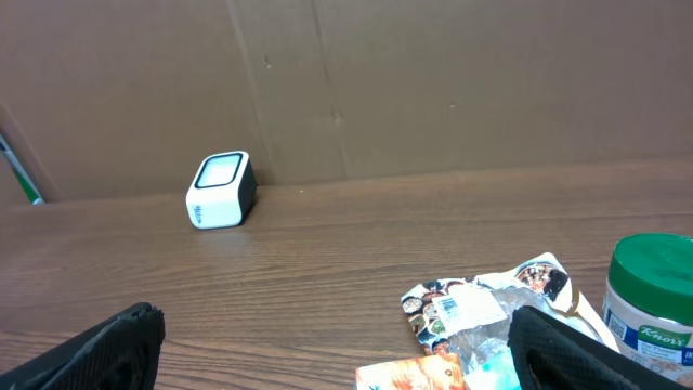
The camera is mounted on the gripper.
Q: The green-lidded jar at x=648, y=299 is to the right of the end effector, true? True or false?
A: True.
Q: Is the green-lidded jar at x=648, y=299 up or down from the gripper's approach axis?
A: Move down.
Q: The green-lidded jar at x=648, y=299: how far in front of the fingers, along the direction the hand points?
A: Around 10.2 centimeters to go.
